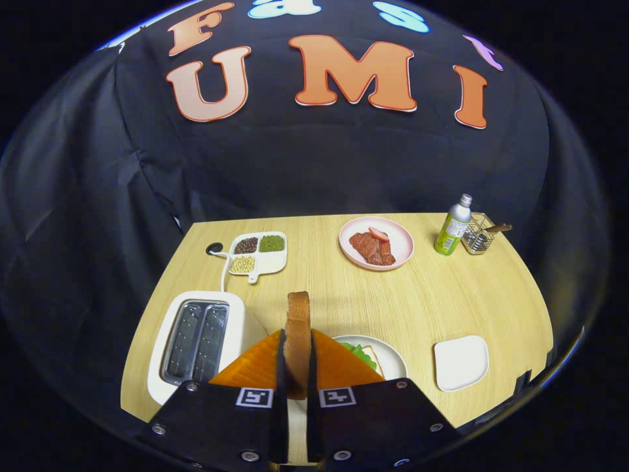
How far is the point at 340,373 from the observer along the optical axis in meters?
0.081

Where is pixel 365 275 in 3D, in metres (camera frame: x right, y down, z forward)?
(0.121, 0.103, 0.485)

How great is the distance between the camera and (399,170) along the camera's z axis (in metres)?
0.663

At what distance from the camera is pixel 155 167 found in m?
0.658

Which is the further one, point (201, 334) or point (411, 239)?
point (411, 239)

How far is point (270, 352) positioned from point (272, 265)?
0.401 m

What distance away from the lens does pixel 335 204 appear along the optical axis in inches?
30.61

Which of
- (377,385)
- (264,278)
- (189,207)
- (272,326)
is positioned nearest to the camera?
(377,385)

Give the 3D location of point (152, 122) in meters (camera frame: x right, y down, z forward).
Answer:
(-0.597, -0.513, 0.528)

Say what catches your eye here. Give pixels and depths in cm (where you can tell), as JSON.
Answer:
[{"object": "white toaster", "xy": [200, 341], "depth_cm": 19.6}, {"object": "wire holder", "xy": [479, 235]}, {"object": "green bottle", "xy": [453, 226], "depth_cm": 46.6}, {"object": "bread slice", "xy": [372, 355], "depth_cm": 30.3}, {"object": "wooden table", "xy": [449, 295], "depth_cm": 41.9}, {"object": "black plug", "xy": [213, 248], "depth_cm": 55.9}]

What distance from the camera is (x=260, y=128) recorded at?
1.949ft

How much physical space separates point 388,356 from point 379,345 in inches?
1.21

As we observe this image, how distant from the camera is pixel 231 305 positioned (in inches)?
9.33

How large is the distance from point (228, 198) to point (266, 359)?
82.3 centimetres

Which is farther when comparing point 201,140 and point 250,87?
point 201,140

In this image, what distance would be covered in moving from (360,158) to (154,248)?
3.027 feet

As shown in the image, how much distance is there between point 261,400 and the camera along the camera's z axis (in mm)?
54

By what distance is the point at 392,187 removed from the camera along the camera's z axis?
712 mm
